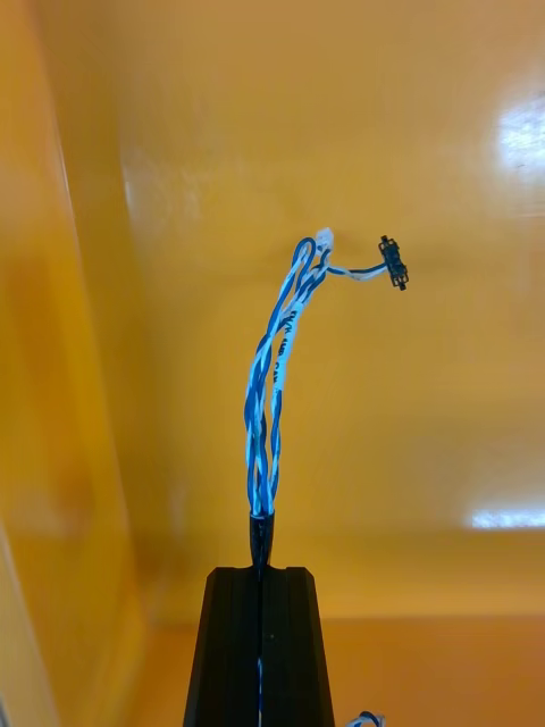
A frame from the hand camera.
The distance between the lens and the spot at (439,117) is 14.4 centimetres.
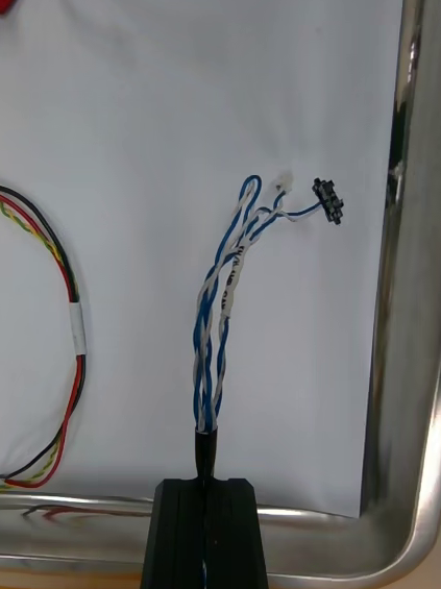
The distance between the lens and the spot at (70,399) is 18.4 centimetres.
